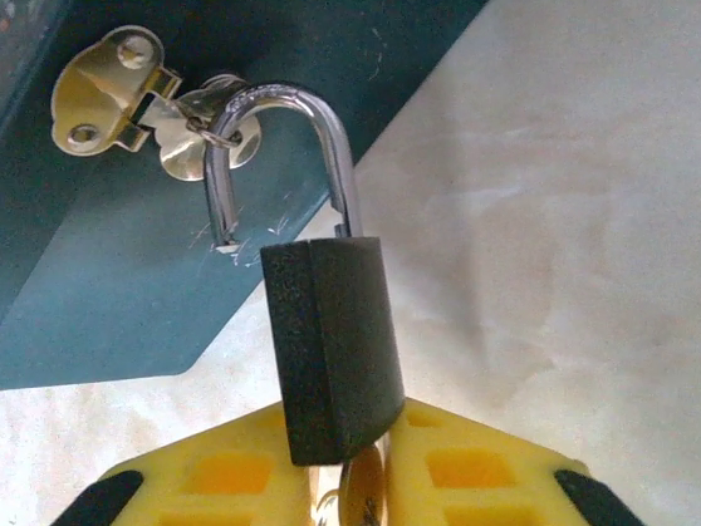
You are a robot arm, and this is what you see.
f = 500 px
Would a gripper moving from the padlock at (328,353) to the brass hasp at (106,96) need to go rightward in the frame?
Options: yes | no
no
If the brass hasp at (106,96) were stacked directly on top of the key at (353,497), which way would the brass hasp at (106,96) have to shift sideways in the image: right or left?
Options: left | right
right
